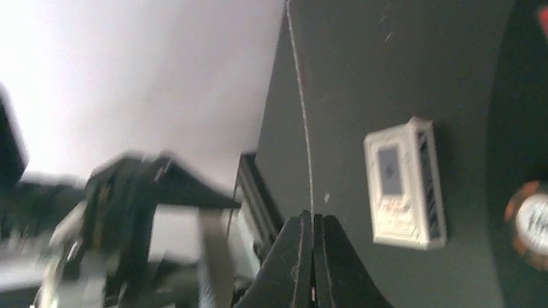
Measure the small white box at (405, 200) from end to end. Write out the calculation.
Real size ~ 9.2 cm
Edge pixels: (396, 126), (411, 248)
Size in pixels = sqrt((411 - 396)**2 + (248 - 126)**2) = 123 px
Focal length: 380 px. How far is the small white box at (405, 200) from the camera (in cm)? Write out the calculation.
Depth = focal length * real size / size in pixels = 380 * 9.2 / 123 = 28.4 cm
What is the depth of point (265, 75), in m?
0.71
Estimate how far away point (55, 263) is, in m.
0.20
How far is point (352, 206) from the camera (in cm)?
38.9
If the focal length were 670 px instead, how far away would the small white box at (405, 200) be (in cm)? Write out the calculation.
Depth = focal length * real size / size in pixels = 670 * 9.2 / 123 = 50.1 cm
